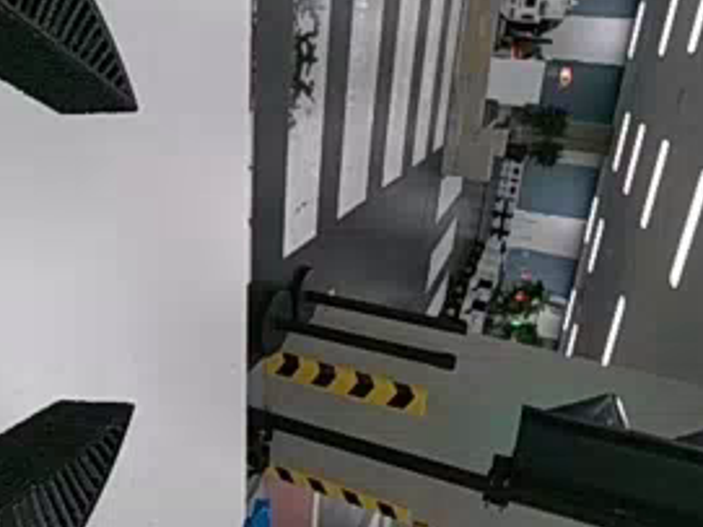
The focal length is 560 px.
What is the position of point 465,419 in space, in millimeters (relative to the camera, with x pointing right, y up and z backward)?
(506, -695, -2533)

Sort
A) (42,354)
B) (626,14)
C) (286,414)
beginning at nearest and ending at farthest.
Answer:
(42,354) < (286,414) < (626,14)

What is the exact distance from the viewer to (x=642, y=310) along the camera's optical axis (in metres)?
7.187

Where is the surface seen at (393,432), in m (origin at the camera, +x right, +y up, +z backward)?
(0.193, -0.796, -2.669)

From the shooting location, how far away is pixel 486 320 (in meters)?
10.489

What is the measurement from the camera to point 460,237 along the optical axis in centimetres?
996.3

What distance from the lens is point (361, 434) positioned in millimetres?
2728

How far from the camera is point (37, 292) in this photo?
40.9 cm

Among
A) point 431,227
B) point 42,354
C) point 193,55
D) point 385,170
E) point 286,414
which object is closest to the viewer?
point 42,354

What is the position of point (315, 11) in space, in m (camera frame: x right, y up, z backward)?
(-0.165, 1.135, -2.509)

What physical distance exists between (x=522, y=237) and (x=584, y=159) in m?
2.496

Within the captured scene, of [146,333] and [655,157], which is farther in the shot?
[655,157]

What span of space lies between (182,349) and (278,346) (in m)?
2.206

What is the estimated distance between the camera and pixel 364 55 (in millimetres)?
3240

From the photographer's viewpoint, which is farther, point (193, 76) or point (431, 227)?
point (431, 227)

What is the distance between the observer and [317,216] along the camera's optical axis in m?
3.072

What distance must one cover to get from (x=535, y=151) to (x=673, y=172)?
767.4 cm

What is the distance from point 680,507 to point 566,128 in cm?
1401.3

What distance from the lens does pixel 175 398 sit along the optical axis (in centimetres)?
61.9

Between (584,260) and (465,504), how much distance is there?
39.556 ft

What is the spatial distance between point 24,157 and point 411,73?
14.011 ft

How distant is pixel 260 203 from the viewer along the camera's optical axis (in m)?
2.391

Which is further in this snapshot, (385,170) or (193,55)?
(385,170)
